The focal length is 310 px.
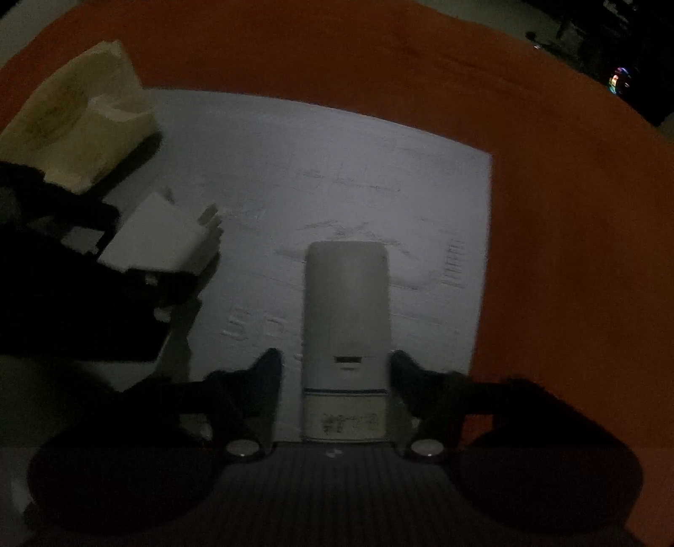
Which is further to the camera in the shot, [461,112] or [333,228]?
[461,112]

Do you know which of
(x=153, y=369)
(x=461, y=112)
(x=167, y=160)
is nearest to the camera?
(x=153, y=369)

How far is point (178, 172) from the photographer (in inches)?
7.36

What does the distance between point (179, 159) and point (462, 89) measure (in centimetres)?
28.6

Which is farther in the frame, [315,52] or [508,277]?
[315,52]

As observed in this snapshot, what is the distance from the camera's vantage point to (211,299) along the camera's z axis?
0.164 m

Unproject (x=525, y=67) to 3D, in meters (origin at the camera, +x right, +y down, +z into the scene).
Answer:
(0.257, -0.304, 0.302)

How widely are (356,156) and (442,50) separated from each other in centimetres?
25.5

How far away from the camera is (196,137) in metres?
0.196

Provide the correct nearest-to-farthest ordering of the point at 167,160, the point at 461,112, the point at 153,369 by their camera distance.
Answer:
1. the point at 153,369
2. the point at 167,160
3. the point at 461,112

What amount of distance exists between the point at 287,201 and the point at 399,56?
0.821ft

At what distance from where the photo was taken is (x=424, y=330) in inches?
6.61

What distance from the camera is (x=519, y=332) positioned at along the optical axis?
201mm

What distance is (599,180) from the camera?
255mm

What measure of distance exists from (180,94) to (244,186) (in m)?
0.133

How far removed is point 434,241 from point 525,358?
0.113m

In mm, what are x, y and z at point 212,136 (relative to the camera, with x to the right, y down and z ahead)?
(-94, -108, 196)

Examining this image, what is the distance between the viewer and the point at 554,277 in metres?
0.218

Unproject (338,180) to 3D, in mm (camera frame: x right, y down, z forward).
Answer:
(-2, -66, 190)

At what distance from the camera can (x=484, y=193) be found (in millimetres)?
198

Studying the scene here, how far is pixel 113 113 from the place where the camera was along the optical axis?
146mm

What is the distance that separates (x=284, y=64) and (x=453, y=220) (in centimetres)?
24.5

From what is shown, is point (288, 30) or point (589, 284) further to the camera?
point (288, 30)
